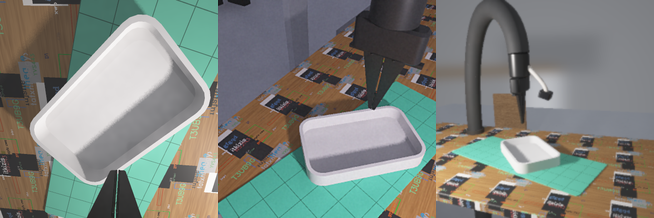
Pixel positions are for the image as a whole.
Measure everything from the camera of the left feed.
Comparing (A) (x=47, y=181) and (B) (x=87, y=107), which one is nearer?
(B) (x=87, y=107)

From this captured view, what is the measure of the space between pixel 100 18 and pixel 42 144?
8.31 inches

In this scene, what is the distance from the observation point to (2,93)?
26.4cm

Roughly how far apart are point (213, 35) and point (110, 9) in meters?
0.145

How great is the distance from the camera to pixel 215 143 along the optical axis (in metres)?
0.230

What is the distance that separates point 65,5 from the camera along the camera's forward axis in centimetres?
20.3

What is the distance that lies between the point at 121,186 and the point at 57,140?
0.196 metres

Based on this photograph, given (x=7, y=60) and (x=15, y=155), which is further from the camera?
(x=15, y=155)

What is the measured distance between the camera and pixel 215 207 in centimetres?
27.3

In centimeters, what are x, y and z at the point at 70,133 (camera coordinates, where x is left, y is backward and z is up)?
(6.8, -26.1, -4.4)

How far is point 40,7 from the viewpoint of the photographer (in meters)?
0.209

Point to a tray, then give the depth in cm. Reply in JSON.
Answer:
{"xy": [121, 102], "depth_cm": 22.7}

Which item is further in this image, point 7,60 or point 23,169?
point 23,169

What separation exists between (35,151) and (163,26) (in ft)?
1.032

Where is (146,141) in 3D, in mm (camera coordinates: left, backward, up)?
(-63, -231, -54)

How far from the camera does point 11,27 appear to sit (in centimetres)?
22.5

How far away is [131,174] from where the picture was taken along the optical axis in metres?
0.275

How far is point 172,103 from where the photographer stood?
215 millimetres
